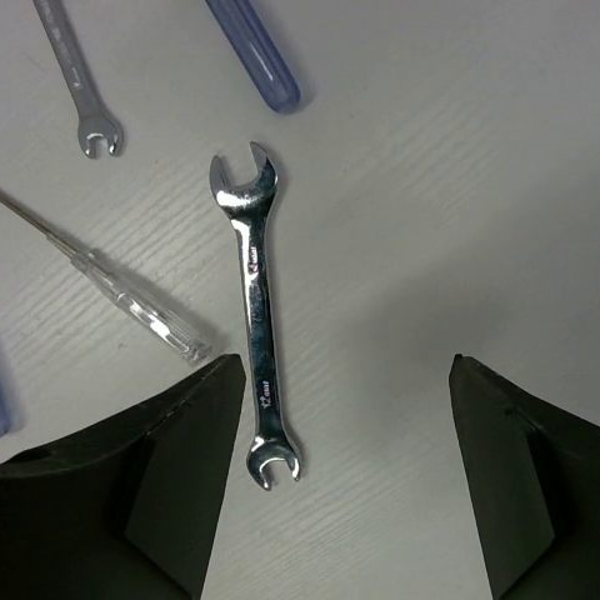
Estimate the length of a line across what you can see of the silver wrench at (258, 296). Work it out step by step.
Physical size ≈ 12.1 cm
Edges: (244, 185), (279, 460)
Apparent size = √((279 - 244)² + (460 - 185)²) = 277 px
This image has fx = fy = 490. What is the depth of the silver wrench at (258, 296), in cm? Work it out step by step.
Depth = focal length · physical size / apparent size = 490 · 12.1 / 277 = 21.4 cm
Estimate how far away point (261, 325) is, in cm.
21.1
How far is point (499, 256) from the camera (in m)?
0.20
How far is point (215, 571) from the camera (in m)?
0.23
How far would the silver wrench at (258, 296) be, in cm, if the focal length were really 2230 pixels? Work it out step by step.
Depth = focal length · physical size / apparent size = 2230 · 12.1 / 277 = 97.4 cm
